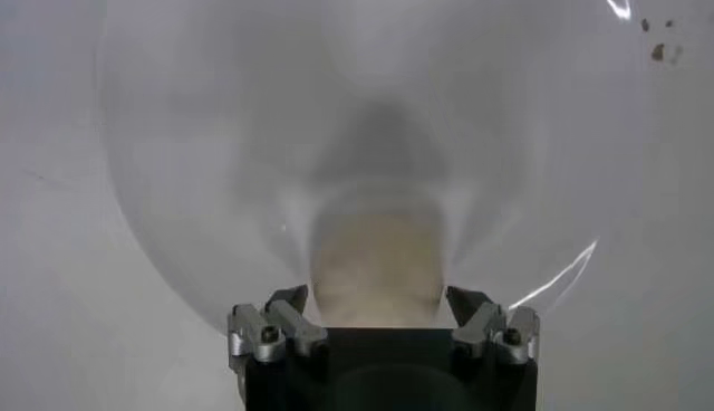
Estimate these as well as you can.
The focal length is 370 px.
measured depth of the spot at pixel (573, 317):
27 centimetres
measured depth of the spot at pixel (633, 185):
26 centimetres
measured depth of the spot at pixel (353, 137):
23 centimetres
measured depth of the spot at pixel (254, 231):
24 centimetres
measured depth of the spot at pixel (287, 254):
24 centimetres
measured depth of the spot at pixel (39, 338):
24 centimetres
